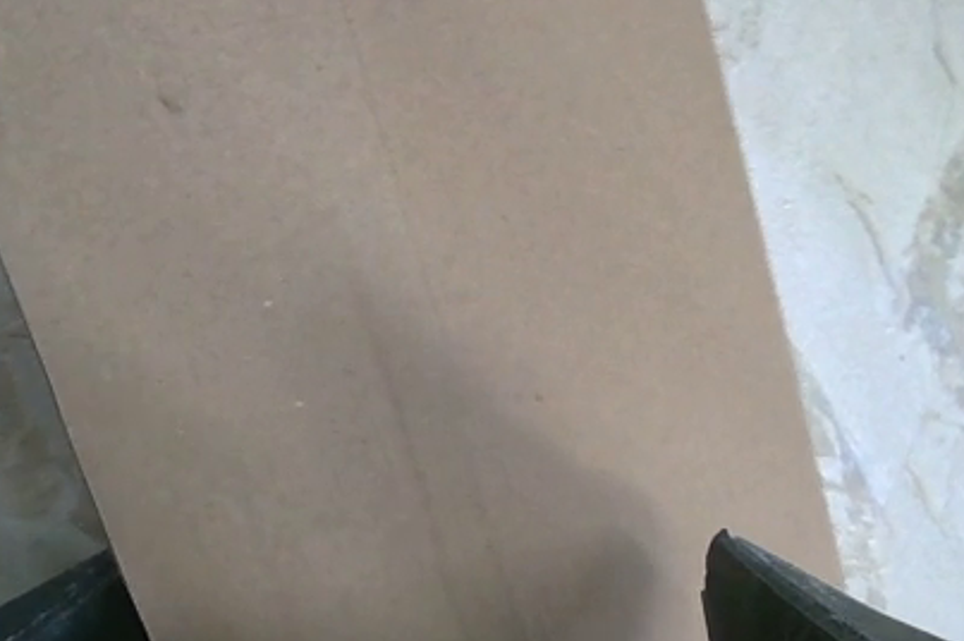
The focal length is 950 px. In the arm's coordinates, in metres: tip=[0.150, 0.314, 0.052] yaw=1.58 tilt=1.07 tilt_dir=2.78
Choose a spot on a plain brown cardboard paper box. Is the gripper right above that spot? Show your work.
Plain brown cardboard paper box: at (379, 233)
Where the gripper would land: (433, 558)
Error right in the picture ≈ -0.019 m
Error up in the picture ≈ 0.046 m
Picture right, in the arm's axes = (cos(yaw), sin(yaw)) = (cos(1.58), sin(1.58)) = (-0.009, 1.000)
Picture up, in the arm's axes = (-sin(yaw), cos(yaw)) = (-1.000, -0.009)
Move = error right × picture right + error up × picture up = -0.019 × (-0.009, 1.000) + 0.046 × (-1.000, -0.009) = (-0.046, -0.019) m
Target = tip + move = (0.150, 0.314) + (-0.046, -0.019) = (0.104, 0.295) m
Length of the move = √((-0.046)² + (-0.019)²) = 0.050 m
Lined up (within 0.02 m)? 0.050 ≥ 0.02, so no
